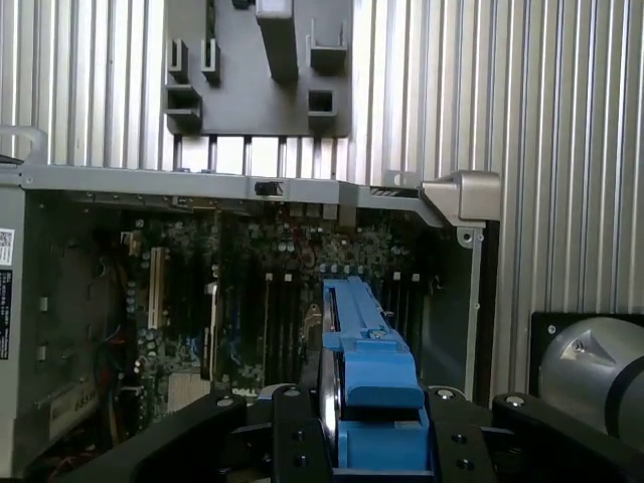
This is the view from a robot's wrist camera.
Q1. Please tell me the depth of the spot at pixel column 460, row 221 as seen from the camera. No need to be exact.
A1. 29 centimetres

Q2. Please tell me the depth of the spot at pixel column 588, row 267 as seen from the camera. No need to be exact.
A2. 47 centimetres

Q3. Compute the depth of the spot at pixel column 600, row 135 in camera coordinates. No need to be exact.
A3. 47 centimetres

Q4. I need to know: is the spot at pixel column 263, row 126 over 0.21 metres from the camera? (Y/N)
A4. Y

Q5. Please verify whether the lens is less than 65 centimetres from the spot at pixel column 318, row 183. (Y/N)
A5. Y

